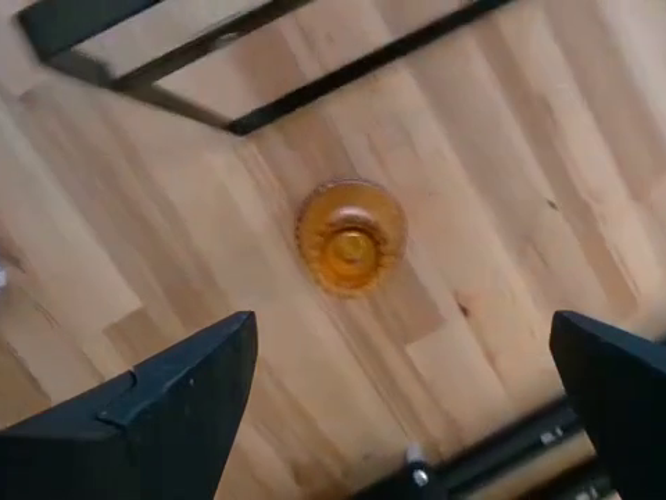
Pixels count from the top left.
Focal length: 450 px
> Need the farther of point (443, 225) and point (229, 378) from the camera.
Point (443, 225)
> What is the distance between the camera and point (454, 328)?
11.5 inches
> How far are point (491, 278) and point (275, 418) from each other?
6.8 inches
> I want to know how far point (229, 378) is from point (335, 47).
9.0 inches
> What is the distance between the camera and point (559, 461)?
11.4 inches
